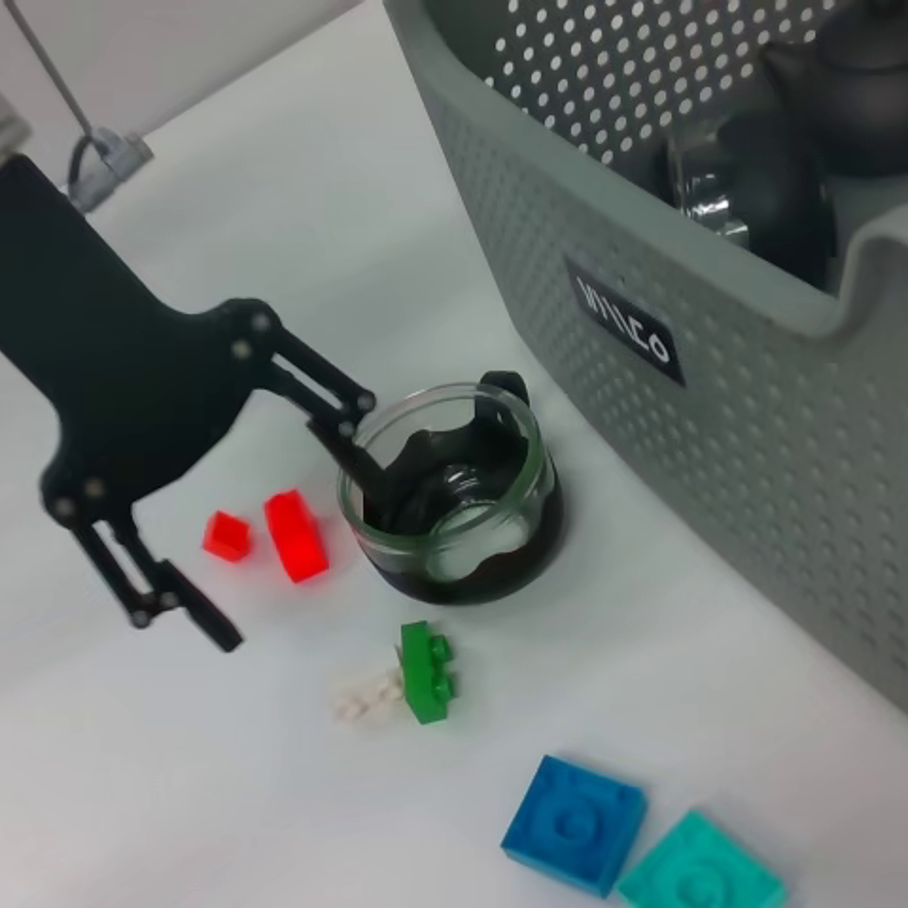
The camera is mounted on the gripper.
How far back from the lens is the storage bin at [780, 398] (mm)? Depth: 264 mm.
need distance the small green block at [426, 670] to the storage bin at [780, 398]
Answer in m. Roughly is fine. 0.16 m or so.
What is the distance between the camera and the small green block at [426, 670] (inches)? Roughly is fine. 15 in from the camera.
